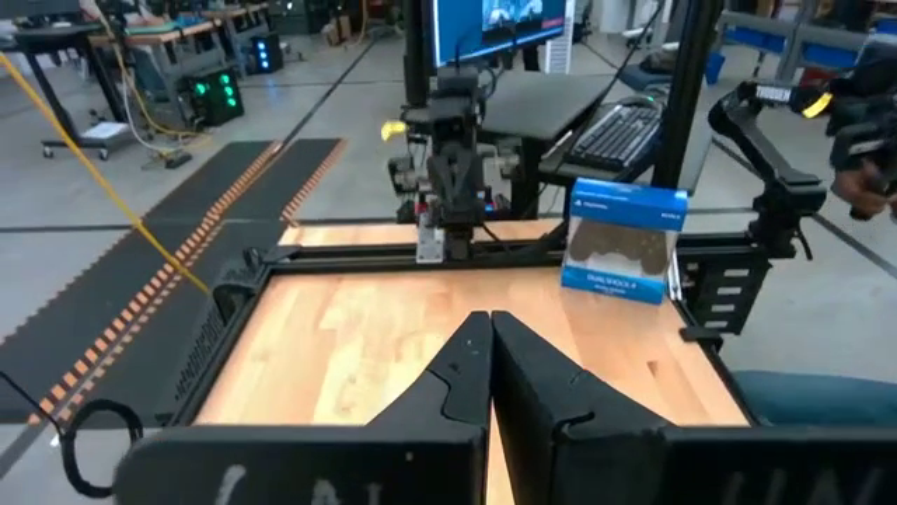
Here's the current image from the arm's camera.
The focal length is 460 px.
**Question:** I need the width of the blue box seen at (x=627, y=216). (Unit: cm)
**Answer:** 16.5

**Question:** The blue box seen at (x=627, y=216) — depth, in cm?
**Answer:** 71.4

